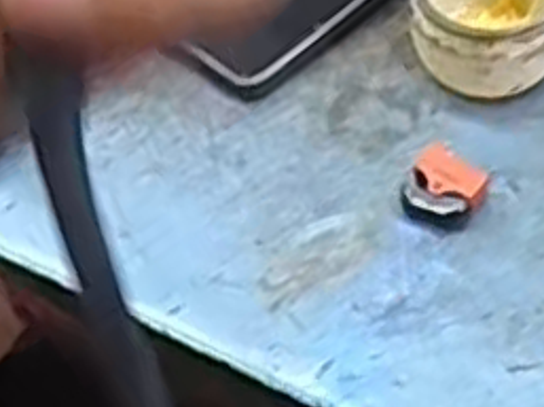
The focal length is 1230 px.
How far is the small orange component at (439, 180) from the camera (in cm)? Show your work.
Edge pixels: (411, 165), (477, 209)
Physical span ≈ 2.9 cm
Span in pixels = √((477 - 411)² + (209 - 165)²) = 79 px
Distance from the camera = focal length × physical span / span in pixels = 1230 × 2.9 / 79 = 45.2 cm
